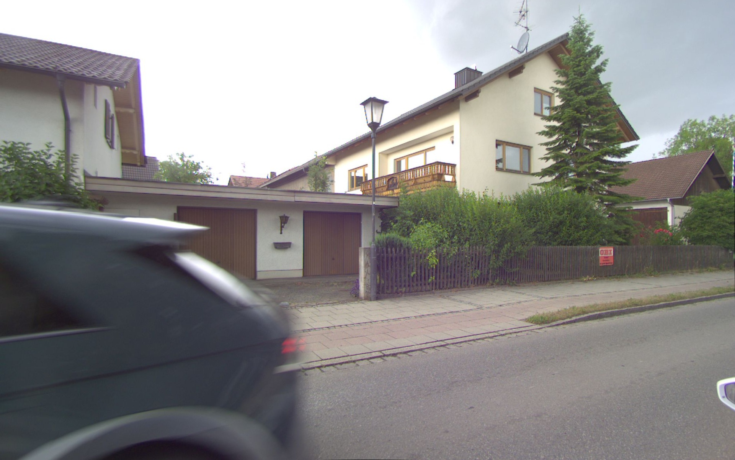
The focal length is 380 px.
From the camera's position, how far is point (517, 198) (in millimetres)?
14335

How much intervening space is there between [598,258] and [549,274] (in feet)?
8.77

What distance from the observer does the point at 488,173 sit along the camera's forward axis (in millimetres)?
16569

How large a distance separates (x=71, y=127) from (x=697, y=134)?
47.2 meters

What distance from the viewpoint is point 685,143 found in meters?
36.7

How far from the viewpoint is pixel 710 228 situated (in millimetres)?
17630

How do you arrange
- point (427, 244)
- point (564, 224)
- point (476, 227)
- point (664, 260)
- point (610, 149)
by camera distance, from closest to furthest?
1. point (427, 244)
2. point (476, 227)
3. point (564, 224)
4. point (610, 149)
5. point (664, 260)

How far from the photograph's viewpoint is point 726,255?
1824cm

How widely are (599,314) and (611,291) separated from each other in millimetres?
2802

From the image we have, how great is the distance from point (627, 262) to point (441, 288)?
28.7 feet

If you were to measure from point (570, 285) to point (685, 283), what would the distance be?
4.14 m

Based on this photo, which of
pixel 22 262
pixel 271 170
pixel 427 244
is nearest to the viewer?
pixel 22 262

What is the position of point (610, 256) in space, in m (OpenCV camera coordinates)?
(8.40, 0.80, 13.16)

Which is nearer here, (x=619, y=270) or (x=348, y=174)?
(x=619, y=270)

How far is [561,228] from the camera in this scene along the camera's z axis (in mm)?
12840

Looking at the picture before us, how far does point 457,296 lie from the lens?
8.46 meters

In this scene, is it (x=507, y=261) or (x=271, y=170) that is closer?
(x=507, y=261)

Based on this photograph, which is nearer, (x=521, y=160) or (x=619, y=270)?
(x=619, y=270)

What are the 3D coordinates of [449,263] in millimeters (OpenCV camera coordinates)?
(2008, 736, 9496)

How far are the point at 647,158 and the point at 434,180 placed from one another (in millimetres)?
35549

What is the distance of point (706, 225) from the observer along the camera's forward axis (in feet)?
58.4

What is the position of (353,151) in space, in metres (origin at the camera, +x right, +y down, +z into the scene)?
(-1.01, -4.83, 23.39)

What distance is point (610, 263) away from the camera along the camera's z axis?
43.0ft
